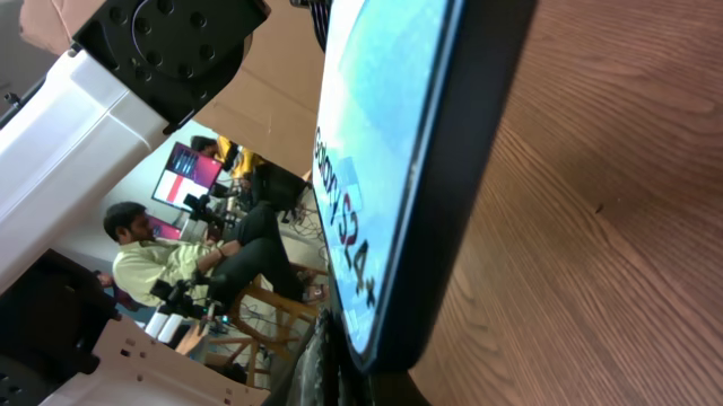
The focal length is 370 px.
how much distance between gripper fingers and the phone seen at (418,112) 7.3 cm.
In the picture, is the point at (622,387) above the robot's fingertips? No.
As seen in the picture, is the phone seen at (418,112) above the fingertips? Yes.
